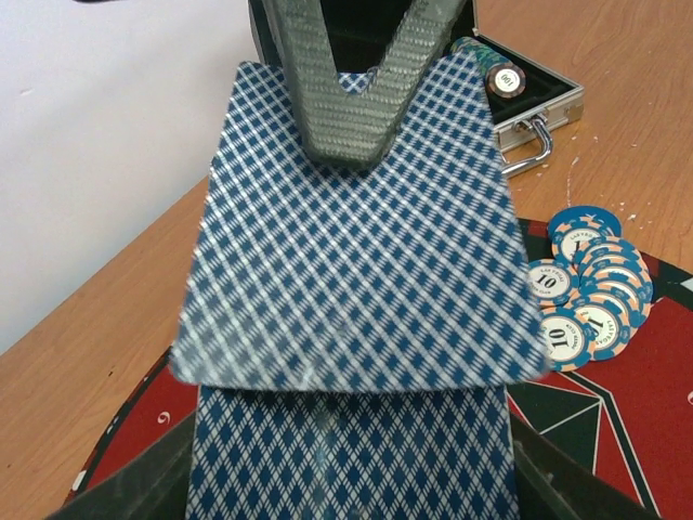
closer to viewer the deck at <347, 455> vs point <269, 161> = the deck at <347, 455>
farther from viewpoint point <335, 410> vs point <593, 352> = point <593, 352>
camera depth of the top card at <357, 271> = 73 mm
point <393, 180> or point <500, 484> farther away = point <393, 180>
